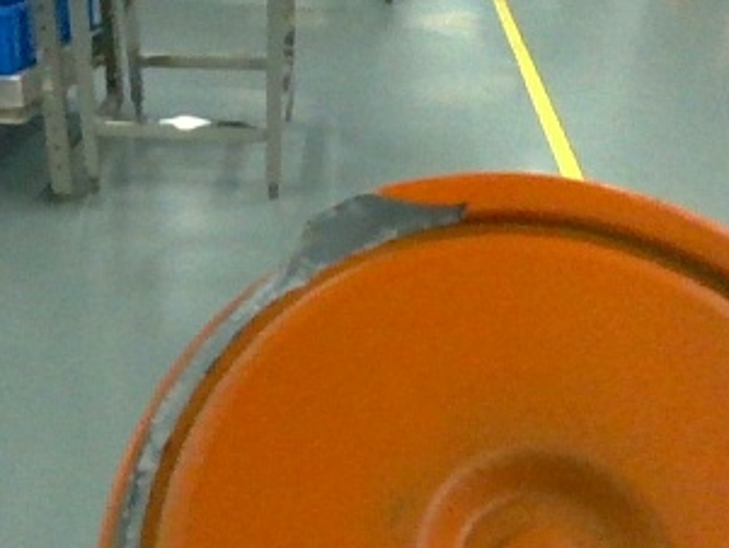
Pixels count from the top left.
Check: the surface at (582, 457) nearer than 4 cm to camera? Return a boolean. false
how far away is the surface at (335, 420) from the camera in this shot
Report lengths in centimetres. about 8.0 cm
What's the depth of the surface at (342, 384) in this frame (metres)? about 0.080 m
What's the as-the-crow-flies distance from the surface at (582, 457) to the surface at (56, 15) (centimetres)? about 233.8 cm
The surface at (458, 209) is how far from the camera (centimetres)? about 7.6 cm
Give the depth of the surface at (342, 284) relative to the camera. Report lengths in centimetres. about 7.8 cm
